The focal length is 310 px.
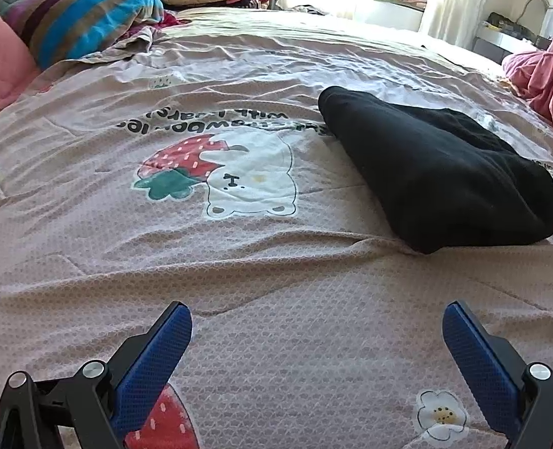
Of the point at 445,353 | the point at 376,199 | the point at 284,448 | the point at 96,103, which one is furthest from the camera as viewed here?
the point at 96,103

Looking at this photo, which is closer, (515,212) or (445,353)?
(445,353)

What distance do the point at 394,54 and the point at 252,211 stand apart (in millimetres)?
706

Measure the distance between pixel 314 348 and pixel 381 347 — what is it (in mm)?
38

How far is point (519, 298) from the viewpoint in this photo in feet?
0.589

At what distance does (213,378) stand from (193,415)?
2.3 cm

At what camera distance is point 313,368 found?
14.6cm

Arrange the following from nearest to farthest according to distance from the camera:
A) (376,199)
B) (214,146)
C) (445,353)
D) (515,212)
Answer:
(445,353) → (515,212) → (376,199) → (214,146)

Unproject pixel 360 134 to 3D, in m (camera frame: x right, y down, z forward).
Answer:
(0.078, -0.085, 0.276)

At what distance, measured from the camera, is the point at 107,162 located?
0.279 m

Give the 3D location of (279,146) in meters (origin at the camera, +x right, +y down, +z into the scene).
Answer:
(0.002, -0.082, 0.321)

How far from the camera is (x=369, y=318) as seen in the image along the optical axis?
171 mm

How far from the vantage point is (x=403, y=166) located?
0.217 metres

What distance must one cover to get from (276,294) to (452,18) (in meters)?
3.185

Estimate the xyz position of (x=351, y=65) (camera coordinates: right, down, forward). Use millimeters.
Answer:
(155, -348, 600)

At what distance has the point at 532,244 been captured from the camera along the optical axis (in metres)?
0.219

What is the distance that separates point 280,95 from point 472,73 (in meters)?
0.646

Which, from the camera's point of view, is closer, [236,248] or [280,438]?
[280,438]

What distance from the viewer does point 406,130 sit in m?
0.245

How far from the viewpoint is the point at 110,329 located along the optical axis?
0.149 meters

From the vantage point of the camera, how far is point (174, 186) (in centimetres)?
25.7

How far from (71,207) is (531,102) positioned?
1132 millimetres

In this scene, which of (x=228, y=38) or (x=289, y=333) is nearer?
(x=289, y=333)
